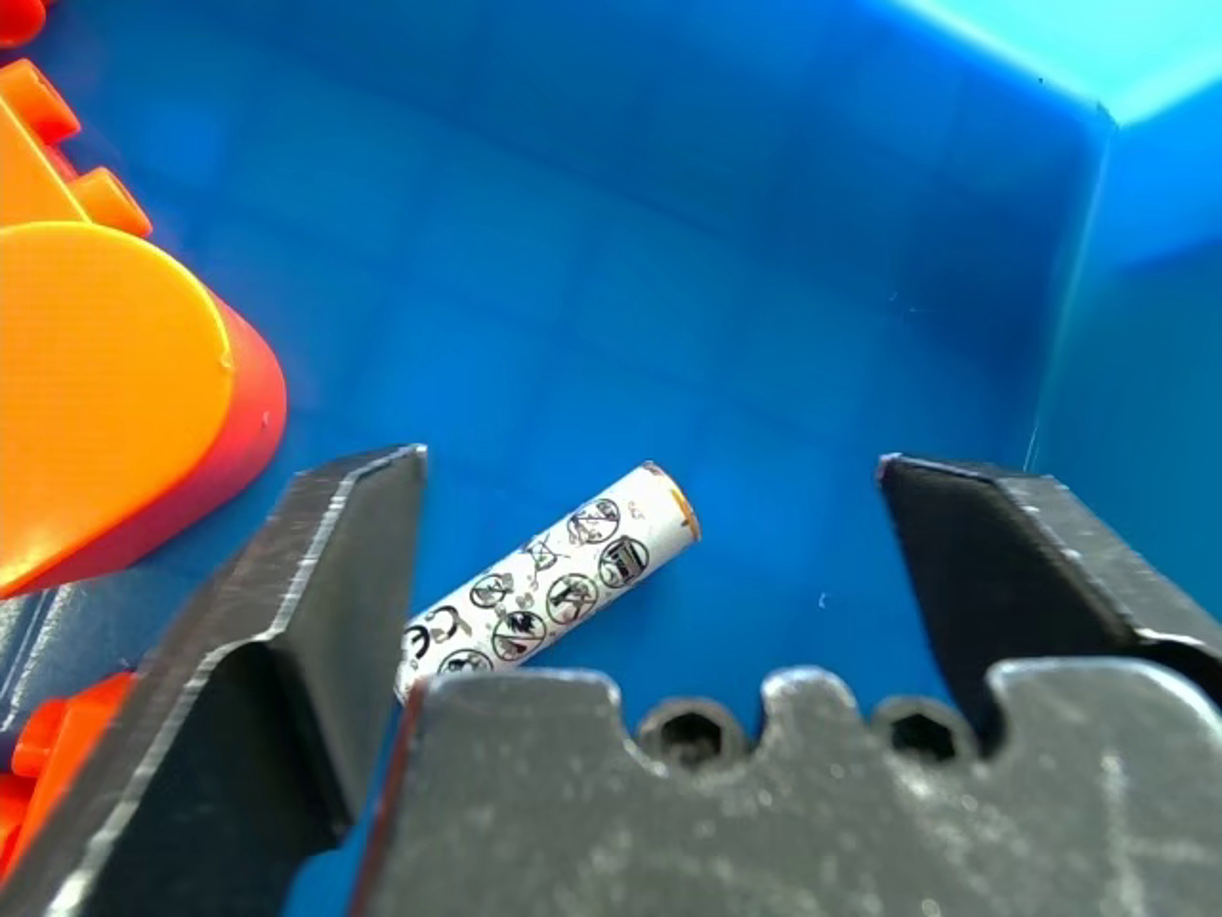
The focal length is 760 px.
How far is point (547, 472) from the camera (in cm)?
13.7
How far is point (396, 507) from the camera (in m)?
0.095
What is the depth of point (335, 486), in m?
0.079
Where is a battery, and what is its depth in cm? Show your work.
Location: (548, 577)
Edge pixels: (512, 553), (566, 633)
Span in pixels = √((566 − 512)² + (633 − 553)²) = 97 px
True span ≈ 1.6 cm
Depth = focal length × true span / span in pixels = 760 × 1.6 / 97 = 12.5 cm
